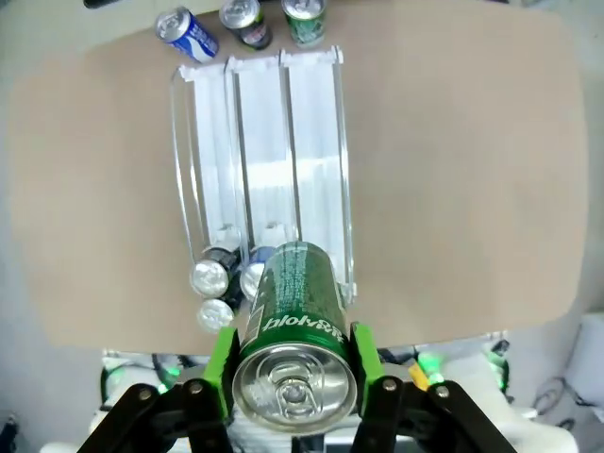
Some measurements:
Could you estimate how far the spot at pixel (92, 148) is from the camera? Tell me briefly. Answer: 0.520m from the camera.
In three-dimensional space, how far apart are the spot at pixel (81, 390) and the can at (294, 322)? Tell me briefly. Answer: Close to 2.454m.
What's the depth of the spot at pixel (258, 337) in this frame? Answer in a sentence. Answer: The depth is 0.136m.
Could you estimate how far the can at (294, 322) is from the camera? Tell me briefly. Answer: Close to 0.140m.
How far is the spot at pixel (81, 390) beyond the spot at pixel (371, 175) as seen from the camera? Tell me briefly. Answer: 1.302m behind.
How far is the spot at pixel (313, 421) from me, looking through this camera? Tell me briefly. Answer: About 0.132m.
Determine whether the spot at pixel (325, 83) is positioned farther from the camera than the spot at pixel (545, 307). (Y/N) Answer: N.
